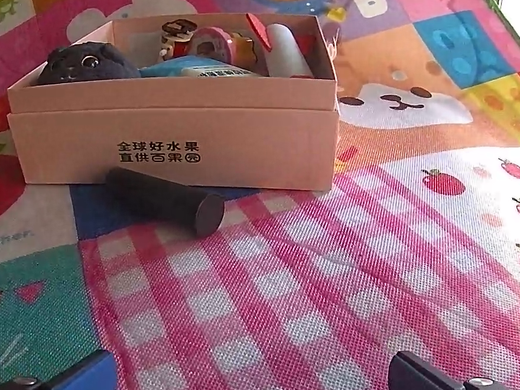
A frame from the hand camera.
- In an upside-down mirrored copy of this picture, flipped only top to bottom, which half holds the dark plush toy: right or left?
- left
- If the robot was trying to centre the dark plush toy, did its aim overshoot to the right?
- yes
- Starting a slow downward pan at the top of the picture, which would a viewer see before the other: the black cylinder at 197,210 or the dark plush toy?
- the dark plush toy
